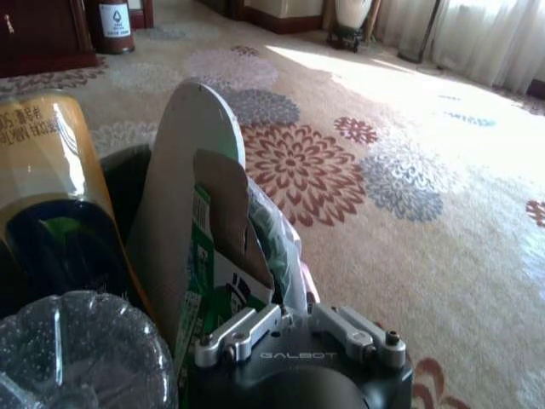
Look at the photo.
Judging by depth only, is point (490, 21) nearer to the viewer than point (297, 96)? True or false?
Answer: False.
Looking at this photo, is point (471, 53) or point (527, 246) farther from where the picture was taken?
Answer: That's point (471, 53).
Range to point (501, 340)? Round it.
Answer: The depth is 0.7 metres.
